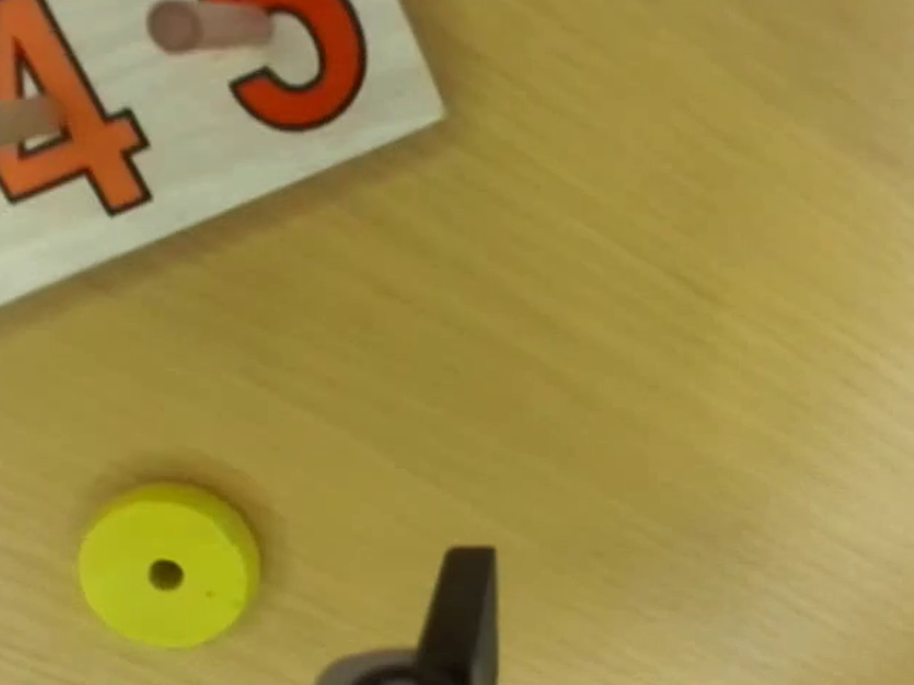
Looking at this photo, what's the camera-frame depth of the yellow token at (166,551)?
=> about 223 mm
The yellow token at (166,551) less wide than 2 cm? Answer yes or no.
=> no
